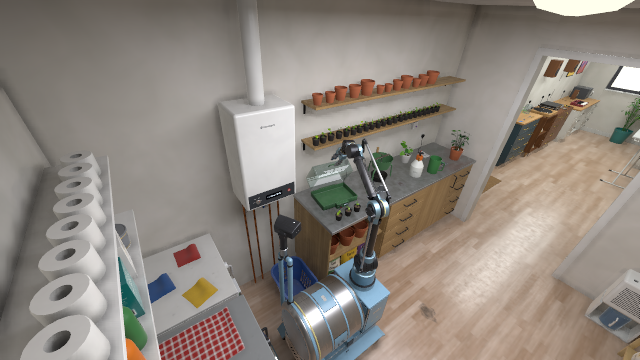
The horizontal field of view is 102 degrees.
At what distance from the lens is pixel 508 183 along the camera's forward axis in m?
4.352

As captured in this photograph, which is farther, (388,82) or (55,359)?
(388,82)

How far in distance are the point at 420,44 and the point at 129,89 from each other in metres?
2.366

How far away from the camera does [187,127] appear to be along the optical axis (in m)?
1.584

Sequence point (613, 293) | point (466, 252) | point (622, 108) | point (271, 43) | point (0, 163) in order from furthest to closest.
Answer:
point (622, 108) > point (466, 252) > point (613, 293) > point (271, 43) > point (0, 163)

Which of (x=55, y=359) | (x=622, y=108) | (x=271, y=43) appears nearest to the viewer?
(x=55, y=359)

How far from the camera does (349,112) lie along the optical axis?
2321 millimetres

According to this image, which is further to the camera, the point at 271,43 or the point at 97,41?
the point at 271,43

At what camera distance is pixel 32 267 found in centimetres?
76.5

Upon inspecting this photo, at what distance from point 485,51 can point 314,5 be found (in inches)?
81.37

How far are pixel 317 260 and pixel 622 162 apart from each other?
675.7 cm

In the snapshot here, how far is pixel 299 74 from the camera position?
6.086ft

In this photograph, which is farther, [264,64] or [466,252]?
[466,252]

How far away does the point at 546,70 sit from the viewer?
4668 mm

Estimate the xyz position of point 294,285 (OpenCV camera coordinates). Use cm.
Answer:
(-25.6, 105.8, 259.7)

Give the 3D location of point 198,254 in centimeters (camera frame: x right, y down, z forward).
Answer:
(-85.0, 52.1, 181.2)

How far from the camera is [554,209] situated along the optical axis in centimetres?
381.0

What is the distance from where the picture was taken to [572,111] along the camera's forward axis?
5515 mm

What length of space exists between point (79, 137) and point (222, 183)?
816 millimetres

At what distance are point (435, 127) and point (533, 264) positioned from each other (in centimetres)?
192.8

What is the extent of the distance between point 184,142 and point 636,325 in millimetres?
4014

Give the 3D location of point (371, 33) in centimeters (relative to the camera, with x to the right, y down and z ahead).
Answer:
(40.8, -116.0, 205.2)

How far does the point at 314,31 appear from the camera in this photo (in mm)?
1768
